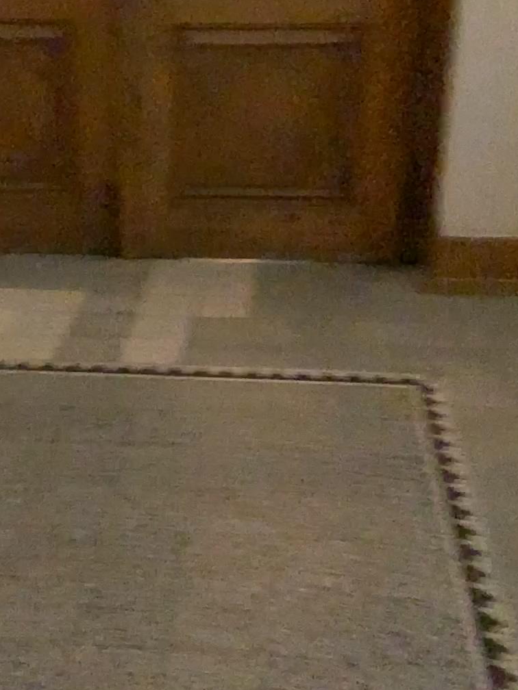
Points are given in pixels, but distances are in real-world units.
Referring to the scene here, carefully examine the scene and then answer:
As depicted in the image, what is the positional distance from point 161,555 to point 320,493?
1.52 ft

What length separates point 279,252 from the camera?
4.24 m

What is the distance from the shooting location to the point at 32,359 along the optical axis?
3389mm

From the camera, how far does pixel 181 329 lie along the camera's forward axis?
11.9 feet

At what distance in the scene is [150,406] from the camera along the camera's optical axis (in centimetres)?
313

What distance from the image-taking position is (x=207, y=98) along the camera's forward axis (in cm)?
404

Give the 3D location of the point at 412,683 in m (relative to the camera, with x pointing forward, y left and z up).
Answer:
(2.14, -0.29, -0.65)

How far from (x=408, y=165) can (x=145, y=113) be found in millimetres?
1013

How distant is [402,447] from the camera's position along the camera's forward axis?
295 centimetres

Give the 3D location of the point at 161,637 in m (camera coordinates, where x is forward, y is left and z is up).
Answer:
(2.23, 0.20, -0.59)

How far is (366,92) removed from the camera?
3968 millimetres

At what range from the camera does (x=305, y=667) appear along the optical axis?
7.12 feet

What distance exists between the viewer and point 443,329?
368 centimetres

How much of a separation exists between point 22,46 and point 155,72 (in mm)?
512

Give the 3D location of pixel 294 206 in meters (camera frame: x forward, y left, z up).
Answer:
(4.19, -0.14, 0.54)
